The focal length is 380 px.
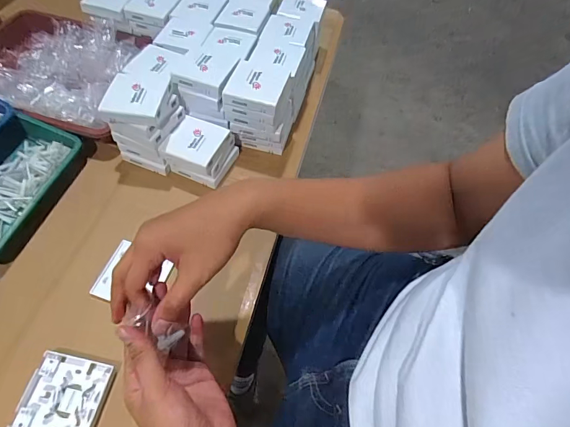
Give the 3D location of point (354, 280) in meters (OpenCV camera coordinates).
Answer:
(0.083, 0.080, 0.487)

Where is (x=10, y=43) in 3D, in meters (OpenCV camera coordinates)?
(-0.575, -0.357, 0.742)

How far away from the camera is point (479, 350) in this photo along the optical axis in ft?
0.864

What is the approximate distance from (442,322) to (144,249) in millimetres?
245

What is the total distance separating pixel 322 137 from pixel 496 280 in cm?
157.9

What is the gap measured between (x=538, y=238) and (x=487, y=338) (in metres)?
0.071

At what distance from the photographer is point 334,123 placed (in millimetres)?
1840

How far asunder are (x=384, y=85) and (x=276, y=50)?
4.949 feet

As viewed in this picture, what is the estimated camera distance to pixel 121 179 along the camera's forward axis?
0.610 meters

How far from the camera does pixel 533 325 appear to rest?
0.237 m

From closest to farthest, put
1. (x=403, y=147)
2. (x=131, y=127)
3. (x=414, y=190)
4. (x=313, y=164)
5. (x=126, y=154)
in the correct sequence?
(x=414, y=190), (x=131, y=127), (x=126, y=154), (x=313, y=164), (x=403, y=147)

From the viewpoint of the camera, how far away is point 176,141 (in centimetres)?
57.8

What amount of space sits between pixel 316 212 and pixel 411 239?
0.365 feet

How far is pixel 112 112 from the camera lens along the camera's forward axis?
1.707 ft

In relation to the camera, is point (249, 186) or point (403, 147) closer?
point (249, 186)

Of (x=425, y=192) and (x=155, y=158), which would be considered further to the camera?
(x=155, y=158)

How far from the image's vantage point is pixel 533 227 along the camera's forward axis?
0.861 ft

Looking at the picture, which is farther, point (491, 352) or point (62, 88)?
point (62, 88)

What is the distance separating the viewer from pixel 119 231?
585mm

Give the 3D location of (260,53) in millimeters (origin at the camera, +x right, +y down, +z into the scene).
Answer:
(-43, -276, 638)

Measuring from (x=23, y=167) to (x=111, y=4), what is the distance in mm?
349

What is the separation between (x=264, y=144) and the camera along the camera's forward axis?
650 millimetres

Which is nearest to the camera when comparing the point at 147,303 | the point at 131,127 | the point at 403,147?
the point at 147,303
